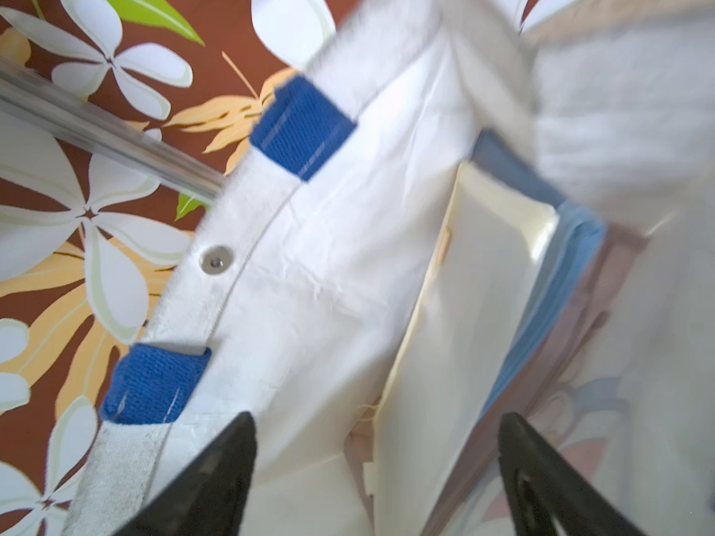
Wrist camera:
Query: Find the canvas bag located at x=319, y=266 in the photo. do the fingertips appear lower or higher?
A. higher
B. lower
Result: B
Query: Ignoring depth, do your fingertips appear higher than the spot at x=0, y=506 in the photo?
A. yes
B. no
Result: A
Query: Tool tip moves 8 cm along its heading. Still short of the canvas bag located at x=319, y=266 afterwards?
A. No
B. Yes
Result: B
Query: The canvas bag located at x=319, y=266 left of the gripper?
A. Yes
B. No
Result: A
